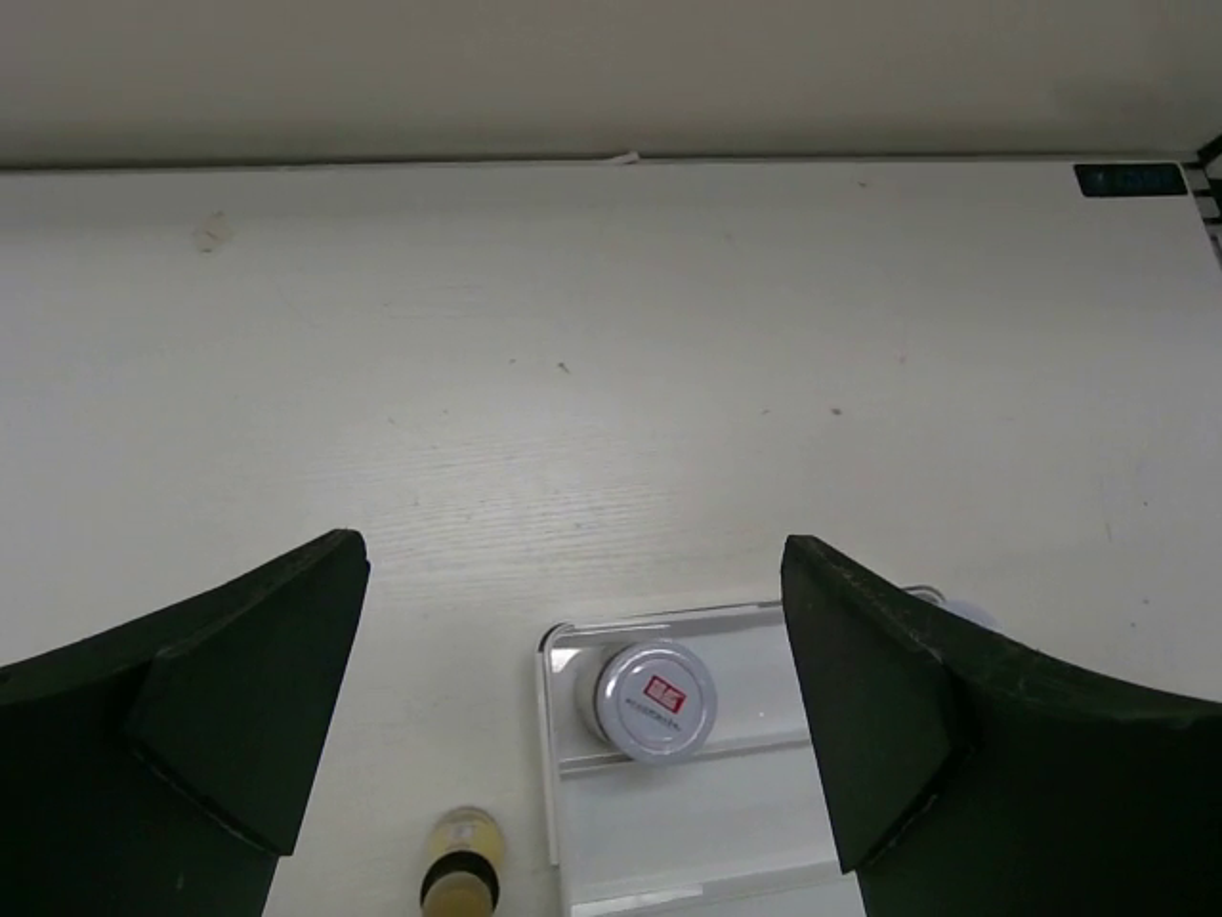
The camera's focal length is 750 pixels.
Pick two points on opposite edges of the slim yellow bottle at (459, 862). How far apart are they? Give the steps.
Actual size ≈ 3.3 cm
Opposite edges: (430, 859), (499, 868)
Apparent size = √((499 − 430)² + (868 − 859)²) = 70 px
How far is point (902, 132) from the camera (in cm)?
61.4
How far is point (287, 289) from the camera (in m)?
0.524
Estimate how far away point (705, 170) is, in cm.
59.9
